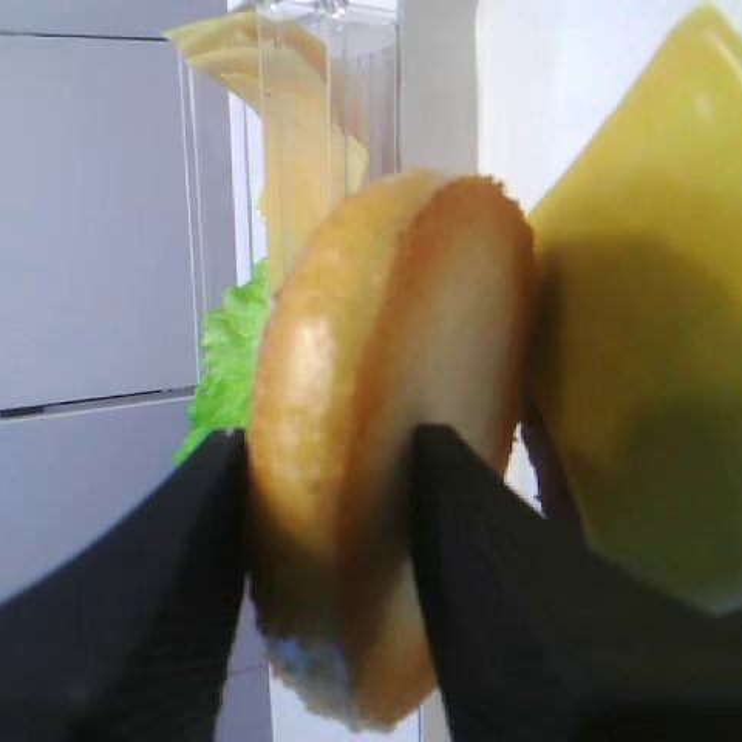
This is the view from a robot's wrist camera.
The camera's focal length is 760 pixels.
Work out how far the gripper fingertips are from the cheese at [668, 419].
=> Around 59 millimeters, I'd say.
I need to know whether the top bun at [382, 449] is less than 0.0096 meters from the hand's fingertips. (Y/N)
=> N
